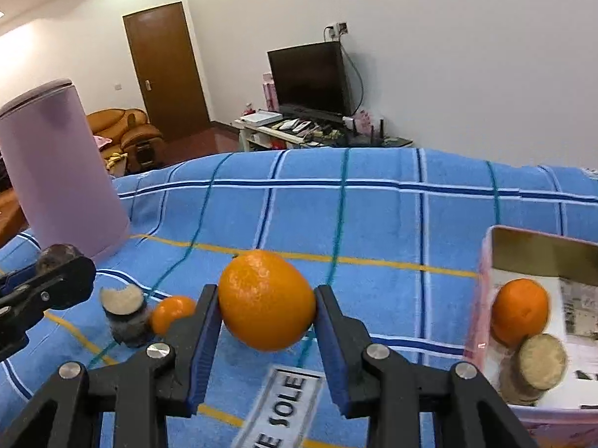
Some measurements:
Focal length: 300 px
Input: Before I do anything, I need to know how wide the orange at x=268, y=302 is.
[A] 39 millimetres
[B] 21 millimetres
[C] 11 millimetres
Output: A
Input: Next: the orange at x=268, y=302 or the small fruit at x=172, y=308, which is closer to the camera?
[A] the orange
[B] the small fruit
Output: A
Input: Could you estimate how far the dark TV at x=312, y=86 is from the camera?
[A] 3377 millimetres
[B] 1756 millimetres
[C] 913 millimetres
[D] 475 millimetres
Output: B
